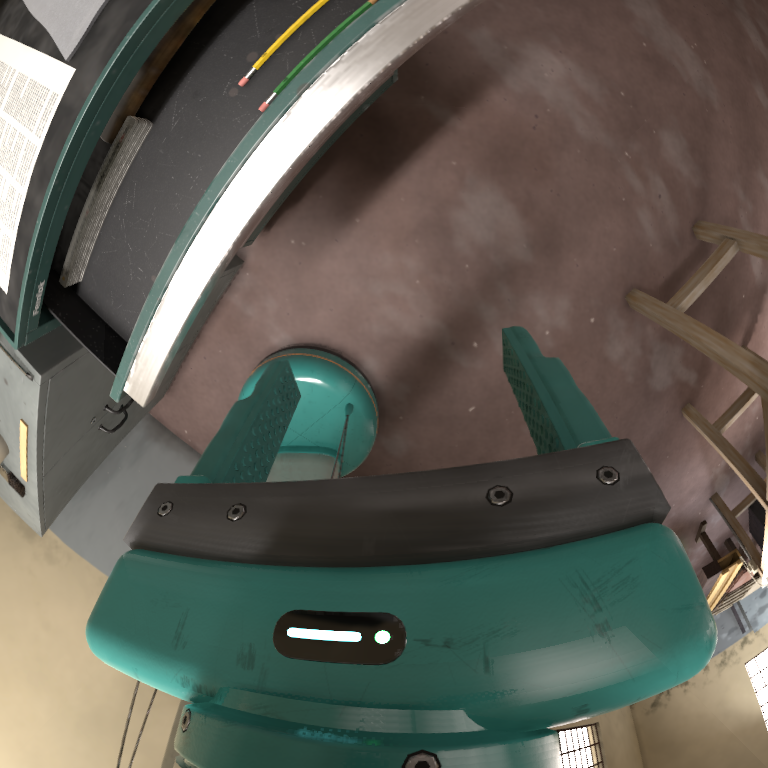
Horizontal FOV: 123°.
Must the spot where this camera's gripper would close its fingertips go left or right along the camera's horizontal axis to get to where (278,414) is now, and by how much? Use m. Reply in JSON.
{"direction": "left", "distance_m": 0.047}

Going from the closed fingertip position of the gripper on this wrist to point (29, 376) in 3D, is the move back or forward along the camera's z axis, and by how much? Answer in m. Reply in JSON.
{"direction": "forward", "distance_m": 0.212}

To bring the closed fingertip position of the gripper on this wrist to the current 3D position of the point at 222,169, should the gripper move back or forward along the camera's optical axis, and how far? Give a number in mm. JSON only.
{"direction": "forward", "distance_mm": 78}

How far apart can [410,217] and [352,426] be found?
2.407 ft

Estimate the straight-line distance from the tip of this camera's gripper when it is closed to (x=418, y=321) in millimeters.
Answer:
1122

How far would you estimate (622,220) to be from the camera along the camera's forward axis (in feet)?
3.31

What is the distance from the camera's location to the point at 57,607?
2.149 ft

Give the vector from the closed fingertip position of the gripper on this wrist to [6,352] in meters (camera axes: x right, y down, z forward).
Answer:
(-0.611, -0.042, 0.189)

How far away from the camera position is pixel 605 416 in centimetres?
140.1

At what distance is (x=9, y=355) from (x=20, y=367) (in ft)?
0.11

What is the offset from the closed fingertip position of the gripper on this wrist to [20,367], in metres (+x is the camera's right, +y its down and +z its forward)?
(-0.580, -0.017, 0.203)

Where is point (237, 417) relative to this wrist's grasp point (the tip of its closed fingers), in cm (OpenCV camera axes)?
(-5.7, 2.1, -3.3)

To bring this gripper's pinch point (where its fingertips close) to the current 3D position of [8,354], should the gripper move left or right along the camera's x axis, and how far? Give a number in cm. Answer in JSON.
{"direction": "left", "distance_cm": 60.7}

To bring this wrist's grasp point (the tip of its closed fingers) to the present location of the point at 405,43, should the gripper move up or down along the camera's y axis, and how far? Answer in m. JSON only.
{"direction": "up", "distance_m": 0.247}

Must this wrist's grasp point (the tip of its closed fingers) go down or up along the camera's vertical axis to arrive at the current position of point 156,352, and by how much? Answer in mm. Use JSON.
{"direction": "up", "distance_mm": 23}

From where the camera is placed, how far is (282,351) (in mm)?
1264

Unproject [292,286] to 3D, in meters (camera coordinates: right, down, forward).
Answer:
(-0.323, -0.345, 1.204)

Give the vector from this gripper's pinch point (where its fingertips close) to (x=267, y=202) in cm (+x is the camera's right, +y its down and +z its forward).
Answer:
(-10.0, -13.9, 10.3)

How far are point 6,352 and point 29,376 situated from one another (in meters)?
0.07

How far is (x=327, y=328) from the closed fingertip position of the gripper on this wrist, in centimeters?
115.8
